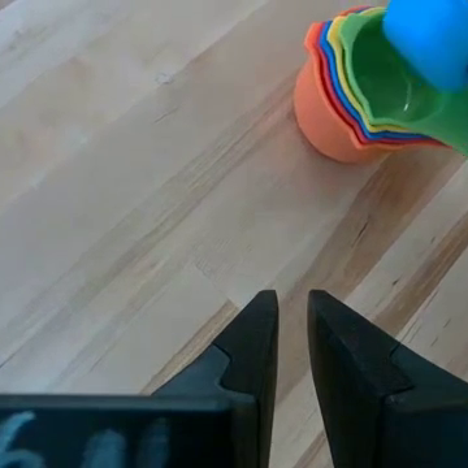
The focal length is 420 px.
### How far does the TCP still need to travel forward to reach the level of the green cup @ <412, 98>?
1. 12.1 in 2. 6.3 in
2. 6.3 in

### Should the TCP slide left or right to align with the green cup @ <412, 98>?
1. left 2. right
2. right

